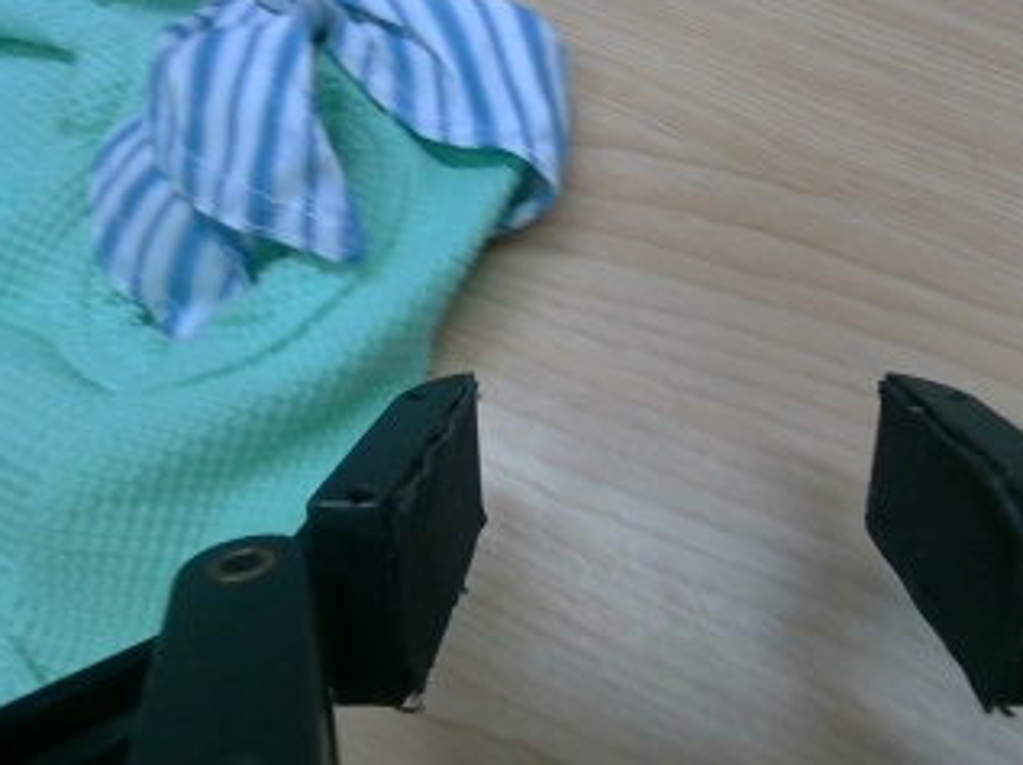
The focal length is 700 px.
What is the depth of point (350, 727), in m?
0.09
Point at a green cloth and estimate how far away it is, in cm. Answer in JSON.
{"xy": [137, 447], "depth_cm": 11.4}
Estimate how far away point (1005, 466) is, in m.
0.07
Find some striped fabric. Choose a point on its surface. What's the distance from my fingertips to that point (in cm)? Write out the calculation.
Where the fingertips would meet: at (673, 431), depth ≈ 11.2 cm
Striped fabric: at (217, 175), depth ≈ 12.2 cm
Ahead = object depth − fingertip depth = 12.2 − 11.2 = 1.0 cm
Right of the fingertips ≈ -7.9 cm
Down from the fingertips ≈ -4.4 cm
Distance = √(ahead² + right² + down²) = √(1.0² + (-7.9)² + (-4.4)²) = 9.1 cm
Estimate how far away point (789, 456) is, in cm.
12.0
